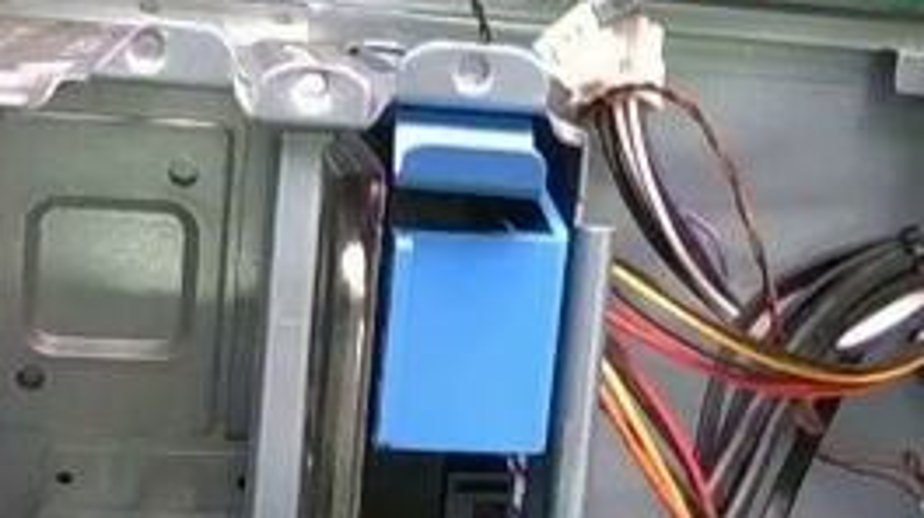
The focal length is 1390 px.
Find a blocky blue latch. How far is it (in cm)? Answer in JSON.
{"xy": [477, 232], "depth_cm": 16.2}
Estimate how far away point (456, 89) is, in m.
0.156
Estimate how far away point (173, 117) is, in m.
0.308
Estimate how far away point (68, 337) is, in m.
0.312
